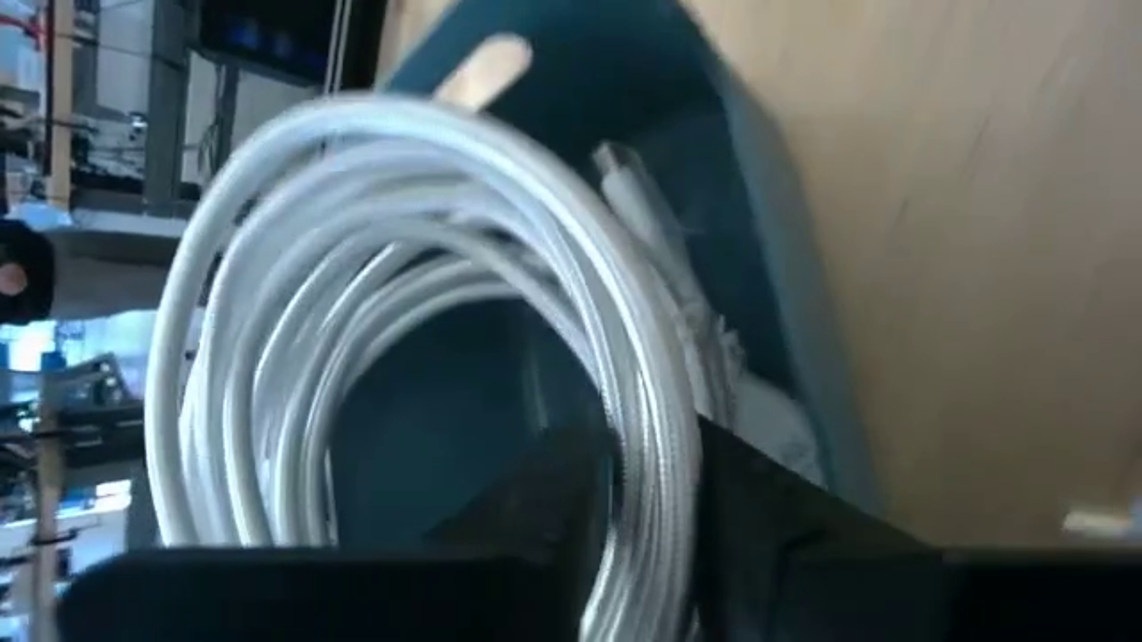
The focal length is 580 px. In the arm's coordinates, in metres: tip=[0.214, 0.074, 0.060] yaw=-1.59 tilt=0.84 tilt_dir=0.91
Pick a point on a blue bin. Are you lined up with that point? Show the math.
Blue bin: pixel (714, 214)
Spot straight below the gripper: (747, 418)
Offset right in the picture ~ -0.016 m
Offset up in the picture ~ 0.061 m
Picture right, in the arm's axes = (cos(yaw), sin(yaw)) = (cos(-1.59), sin(-1.59)) = (-0.019, -1.000)
Picture up, in the arm's axes = (-sin(yaw), cos(yaw)) = (1.000, -0.019)
Move = offset right * picture right + offset up * picture up = -0.016 * (-0.019, -1.000) + 0.061 * (1.000, -0.019) = (0.061, 0.015) m
Goal = tip + move = (0.214, 0.074) + (0.061, 0.015) = (0.275, 0.089) m
Distance to move = sqrt(0.061**2 + 0.015**2) = 0.063 m
Lined up (within 0.02 m)? 0.063 >= 0.02, so no
